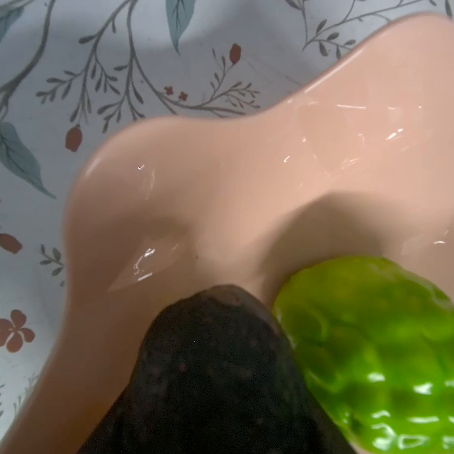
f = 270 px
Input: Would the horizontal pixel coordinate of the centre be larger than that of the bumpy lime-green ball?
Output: No
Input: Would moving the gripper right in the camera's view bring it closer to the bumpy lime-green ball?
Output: Yes
